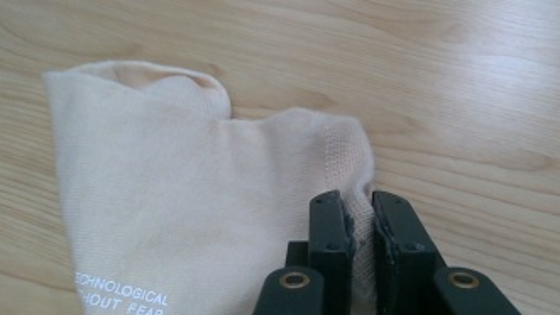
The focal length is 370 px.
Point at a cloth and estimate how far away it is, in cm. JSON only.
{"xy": [190, 183], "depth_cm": 10.6}
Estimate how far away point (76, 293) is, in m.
0.107
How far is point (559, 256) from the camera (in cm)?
11.3
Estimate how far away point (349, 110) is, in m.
0.143
